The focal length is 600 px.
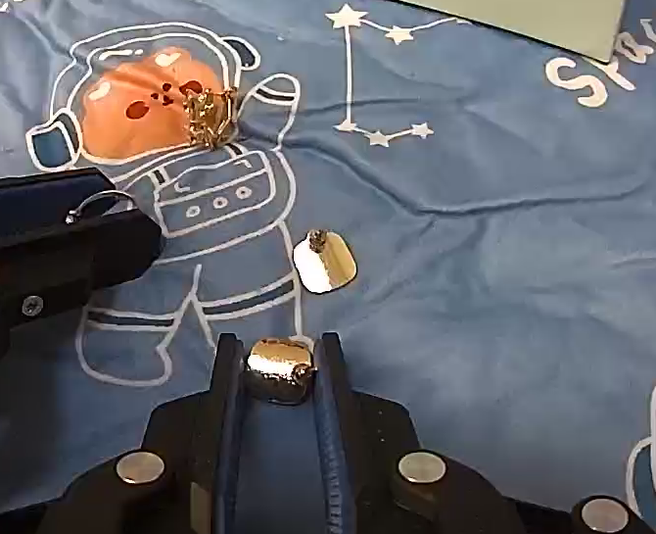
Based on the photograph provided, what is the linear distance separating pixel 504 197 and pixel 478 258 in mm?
19

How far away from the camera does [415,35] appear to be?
0.180 m

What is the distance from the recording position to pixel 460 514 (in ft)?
0.243

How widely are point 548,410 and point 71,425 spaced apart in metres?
0.102

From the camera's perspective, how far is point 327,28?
18.4cm

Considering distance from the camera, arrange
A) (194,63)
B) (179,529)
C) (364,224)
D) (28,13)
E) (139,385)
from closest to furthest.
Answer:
(179,529) → (139,385) → (364,224) → (194,63) → (28,13)

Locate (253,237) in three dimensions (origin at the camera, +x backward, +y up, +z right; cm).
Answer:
(-14.5, 0.7, -1.8)

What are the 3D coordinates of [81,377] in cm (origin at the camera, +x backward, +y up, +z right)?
(-12.6, -2.6, -5.4)

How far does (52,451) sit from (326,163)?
0.320 feet

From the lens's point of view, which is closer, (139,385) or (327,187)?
(139,385)

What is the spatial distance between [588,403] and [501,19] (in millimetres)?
121

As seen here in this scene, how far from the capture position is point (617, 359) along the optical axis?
123 mm

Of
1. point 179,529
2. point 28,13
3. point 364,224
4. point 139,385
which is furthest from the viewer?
point 28,13

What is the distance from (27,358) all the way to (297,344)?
63mm

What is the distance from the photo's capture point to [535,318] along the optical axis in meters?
0.130

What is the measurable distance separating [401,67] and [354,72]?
0.014 meters

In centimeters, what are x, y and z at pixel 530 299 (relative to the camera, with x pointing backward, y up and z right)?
(-13.3, -0.8, 4.6)

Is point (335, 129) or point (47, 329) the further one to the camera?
point (335, 129)

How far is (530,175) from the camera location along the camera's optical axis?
149mm

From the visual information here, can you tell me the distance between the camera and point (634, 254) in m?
0.135

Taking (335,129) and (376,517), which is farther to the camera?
(335,129)

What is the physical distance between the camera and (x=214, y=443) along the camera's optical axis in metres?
0.088

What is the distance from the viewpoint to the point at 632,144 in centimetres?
15.1
